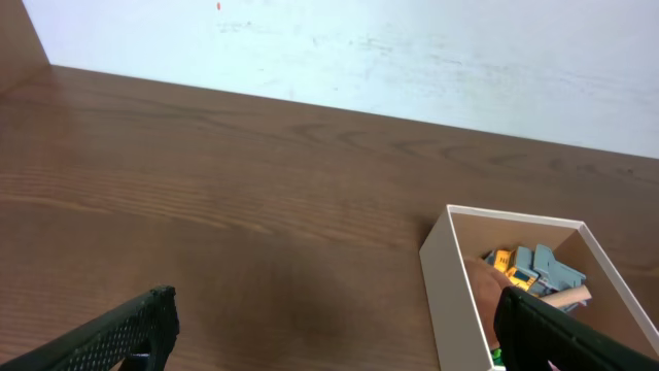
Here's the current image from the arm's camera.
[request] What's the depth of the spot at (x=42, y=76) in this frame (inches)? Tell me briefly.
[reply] The distance between the lens and the spot at (x=42, y=76) is 25.2 in.
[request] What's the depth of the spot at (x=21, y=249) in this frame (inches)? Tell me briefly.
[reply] The distance between the lens and the spot at (x=21, y=249) is 15.3 in.
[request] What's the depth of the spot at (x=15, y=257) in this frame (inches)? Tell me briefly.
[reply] The distance between the lens and the spot at (x=15, y=257) is 15.0 in.
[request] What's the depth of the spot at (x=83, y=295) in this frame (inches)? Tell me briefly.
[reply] The distance between the lens and the spot at (x=83, y=295) is 14.3 in.
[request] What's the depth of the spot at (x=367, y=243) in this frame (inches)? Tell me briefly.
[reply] The distance between the lens and the spot at (x=367, y=243) is 18.6 in.
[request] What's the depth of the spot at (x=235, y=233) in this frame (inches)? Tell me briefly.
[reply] The distance between the lens and the spot at (x=235, y=233) is 17.8 in.
